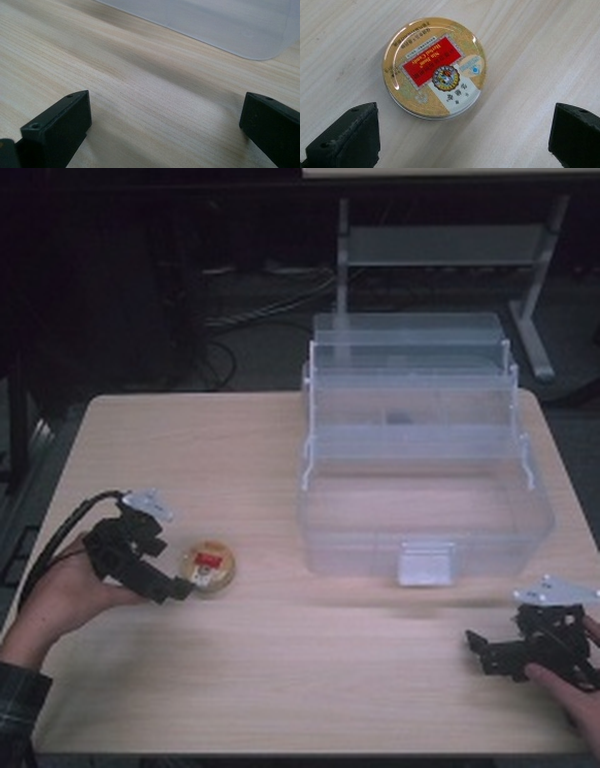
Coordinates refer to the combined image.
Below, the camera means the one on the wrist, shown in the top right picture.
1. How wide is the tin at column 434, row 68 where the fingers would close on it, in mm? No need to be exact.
~68 mm
